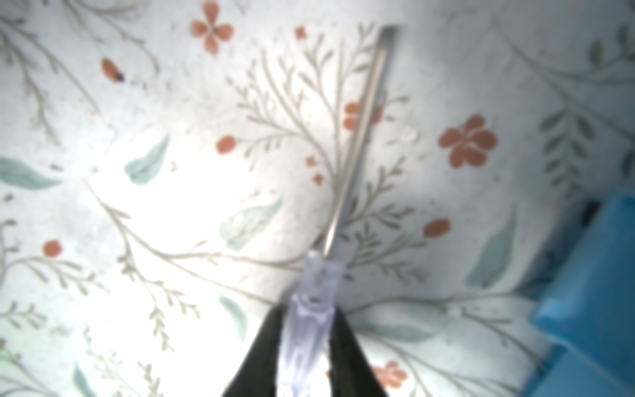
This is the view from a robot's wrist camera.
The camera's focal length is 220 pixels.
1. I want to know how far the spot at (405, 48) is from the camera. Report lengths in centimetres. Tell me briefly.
It's 7.0 cm away.
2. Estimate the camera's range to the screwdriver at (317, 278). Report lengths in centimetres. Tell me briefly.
Its depth is about 8.8 cm.
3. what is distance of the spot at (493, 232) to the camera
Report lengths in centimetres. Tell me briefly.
The camera is 8.0 cm from the spot at (493, 232).
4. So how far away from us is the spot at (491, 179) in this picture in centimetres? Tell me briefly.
7.6 cm from the camera.
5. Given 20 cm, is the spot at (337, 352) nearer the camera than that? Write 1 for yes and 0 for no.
1
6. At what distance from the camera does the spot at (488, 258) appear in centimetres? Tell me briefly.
Somewhere near 8.2 cm.
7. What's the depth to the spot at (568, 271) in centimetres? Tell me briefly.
It's 7.0 cm away.
